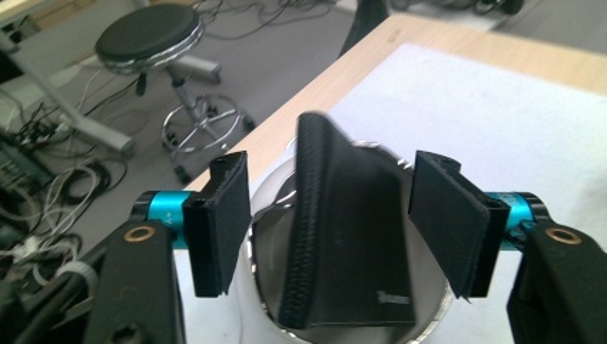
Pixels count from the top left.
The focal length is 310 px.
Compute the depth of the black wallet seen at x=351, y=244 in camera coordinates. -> It's roughly 15.9 cm from the lens.
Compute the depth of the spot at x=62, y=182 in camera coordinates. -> It's roughly 121.9 cm from the lens.
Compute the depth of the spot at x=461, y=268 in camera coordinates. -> It's roughly 8.1 cm from the lens.
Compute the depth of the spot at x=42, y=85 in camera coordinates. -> It's roughly 125.8 cm from the lens.
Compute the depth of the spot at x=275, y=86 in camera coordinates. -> It's roughly 146.4 cm from the lens.
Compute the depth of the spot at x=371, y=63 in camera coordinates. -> It's roughly 45.9 cm from the lens.
